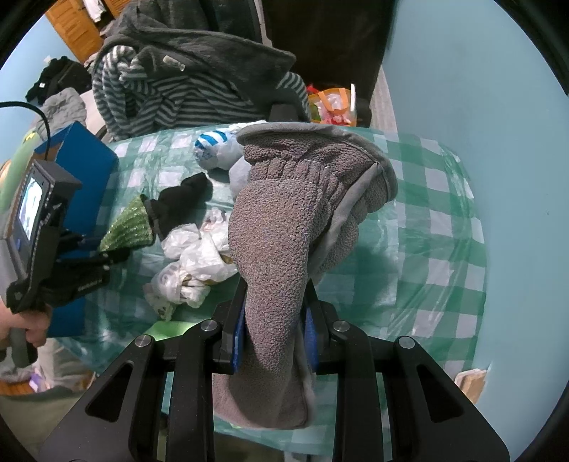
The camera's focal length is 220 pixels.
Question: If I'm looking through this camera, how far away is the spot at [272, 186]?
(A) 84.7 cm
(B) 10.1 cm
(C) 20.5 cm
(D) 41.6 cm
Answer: B

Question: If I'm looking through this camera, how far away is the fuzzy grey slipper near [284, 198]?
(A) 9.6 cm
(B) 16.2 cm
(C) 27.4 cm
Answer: A

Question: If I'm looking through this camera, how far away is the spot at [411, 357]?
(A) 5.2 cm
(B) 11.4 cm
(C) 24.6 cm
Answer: A

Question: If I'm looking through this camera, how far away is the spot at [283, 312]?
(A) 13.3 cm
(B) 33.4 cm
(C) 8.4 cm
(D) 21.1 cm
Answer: C

